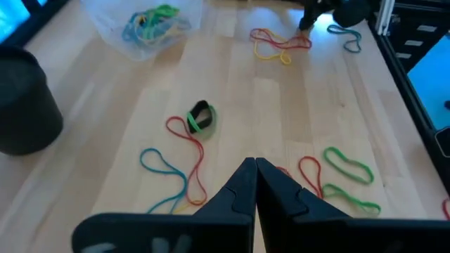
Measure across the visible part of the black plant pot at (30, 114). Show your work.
True span ≈ 12.4 cm
Edges: (31, 55), (31, 152)
Apparent span = 152 − 55 = 97 px
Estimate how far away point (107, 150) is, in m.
0.313
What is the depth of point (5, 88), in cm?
25.6
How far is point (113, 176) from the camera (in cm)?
29.3
